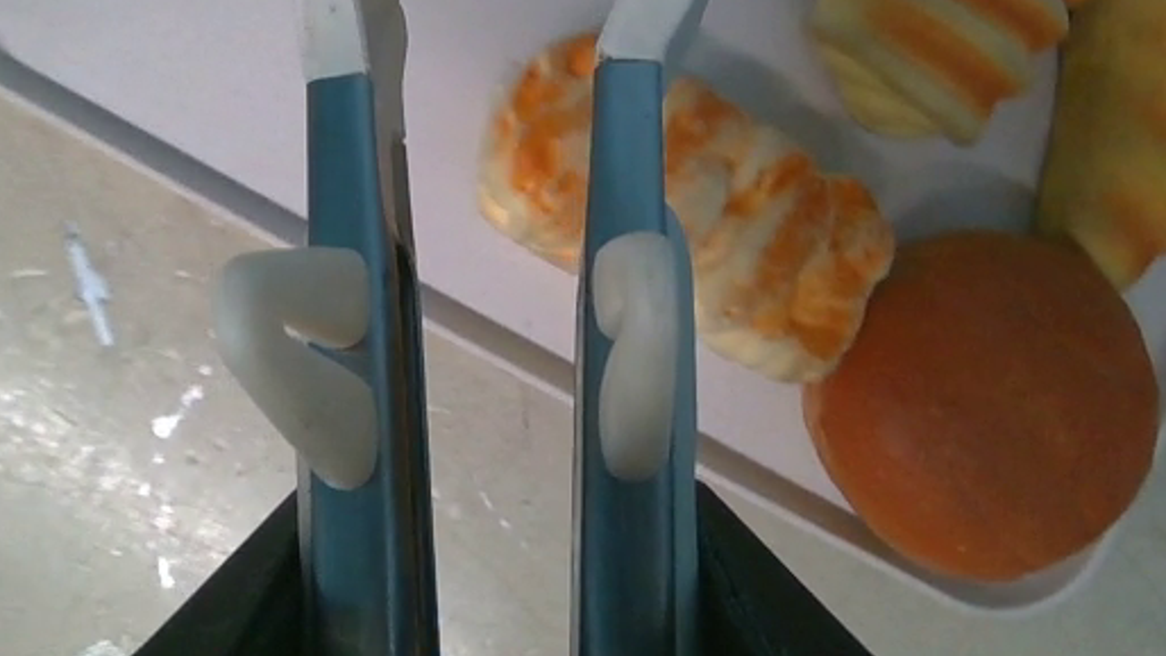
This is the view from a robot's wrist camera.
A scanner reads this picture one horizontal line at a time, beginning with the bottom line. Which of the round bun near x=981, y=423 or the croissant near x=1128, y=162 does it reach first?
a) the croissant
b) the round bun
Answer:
b
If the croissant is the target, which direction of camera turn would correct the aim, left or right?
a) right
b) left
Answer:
a
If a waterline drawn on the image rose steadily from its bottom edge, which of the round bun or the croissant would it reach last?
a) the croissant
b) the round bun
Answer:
a
